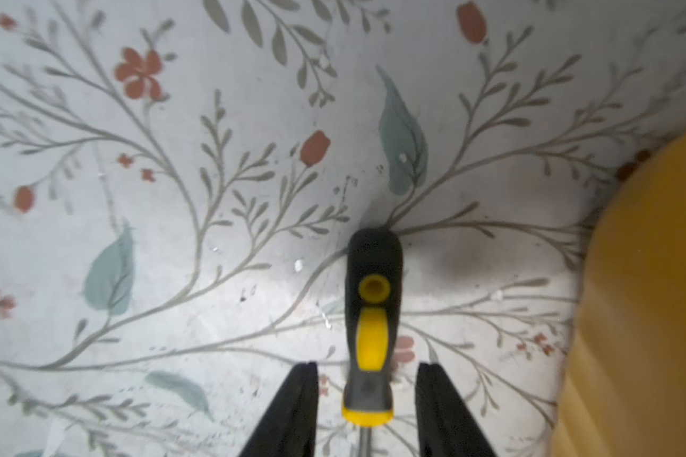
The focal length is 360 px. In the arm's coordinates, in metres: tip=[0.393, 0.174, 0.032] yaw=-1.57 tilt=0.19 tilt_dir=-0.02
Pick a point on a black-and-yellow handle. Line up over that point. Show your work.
Black-and-yellow handle: at (374, 248)
Where the gripper would land: (372, 360)
Error right in the picture: about 0.000 m
Error up in the picture: about 0.033 m
Picture right, in the arm's axes = (cos(yaw), sin(yaw)) = (cos(-1.57), sin(-1.57)) = (0.001, -1.000)
Picture up, in the arm's axes = (-sin(yaw), cos(yaw)) = (1.000, 0.001)
Move = error right * picture right + error up * picture up = 0.000 * (0.001, -1.000) + 0.033 * (1.000, 0.001) = (0.033, 0.000) m
Goal = tip + move = (0.393, 0.174) + (0.033, 0.000) = (0.426, 0.174) m
Distance to move = sqrt(0.033^2 + 0.000^2) = 0.033 m
Lined up already (within 0.02 m)? 0.033 >= 0.02, so no
